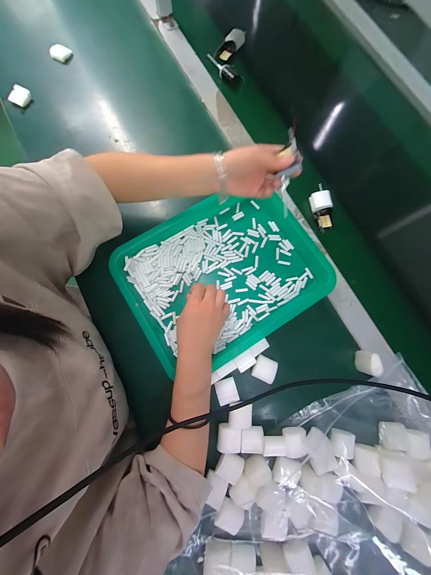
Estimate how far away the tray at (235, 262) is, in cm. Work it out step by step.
Edges: (138, 323), (304, 229)
Physical size: about 34.0 cm
Apparent size = sqrt((304 - 138)^2 + (323 - 229)^2) = 191 px
Focal length: about 190 px
Depth = focal length * physical size / apparent size = 190 * 34.0 / 191 = 33.8 cm
